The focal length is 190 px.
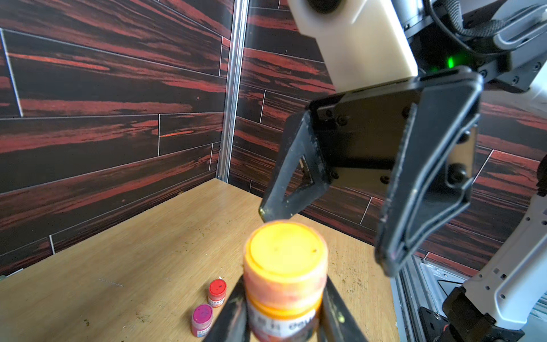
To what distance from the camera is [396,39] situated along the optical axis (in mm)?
102

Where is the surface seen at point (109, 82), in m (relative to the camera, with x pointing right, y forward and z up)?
(-0.334, 0.374, 0.167)

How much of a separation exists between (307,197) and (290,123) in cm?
5.4

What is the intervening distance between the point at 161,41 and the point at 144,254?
45.3 centimetres

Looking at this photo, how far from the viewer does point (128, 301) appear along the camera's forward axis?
0.34 meters

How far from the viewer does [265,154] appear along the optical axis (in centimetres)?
73.9

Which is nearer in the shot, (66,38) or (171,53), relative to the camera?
(66,38)

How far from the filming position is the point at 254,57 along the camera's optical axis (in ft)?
2.16

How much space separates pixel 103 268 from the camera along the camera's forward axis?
1.244ft

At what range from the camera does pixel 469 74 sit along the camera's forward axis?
0.09m

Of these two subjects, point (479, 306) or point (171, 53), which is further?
point (171, 53)

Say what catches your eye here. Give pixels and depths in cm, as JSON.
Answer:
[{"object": "yellow paint jar", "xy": [286, 281], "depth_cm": 6.0}, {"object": "yellow lid", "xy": [284, 248], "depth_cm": 7.0}]

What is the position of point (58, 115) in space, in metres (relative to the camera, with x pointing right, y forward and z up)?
(-0.377, 0.325, 0.091)

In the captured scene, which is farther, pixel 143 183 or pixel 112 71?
pixel 143 183

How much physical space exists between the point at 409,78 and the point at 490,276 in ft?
1.29

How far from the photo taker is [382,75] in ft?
0.39

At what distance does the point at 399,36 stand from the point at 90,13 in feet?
1.55

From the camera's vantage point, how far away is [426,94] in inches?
3.77
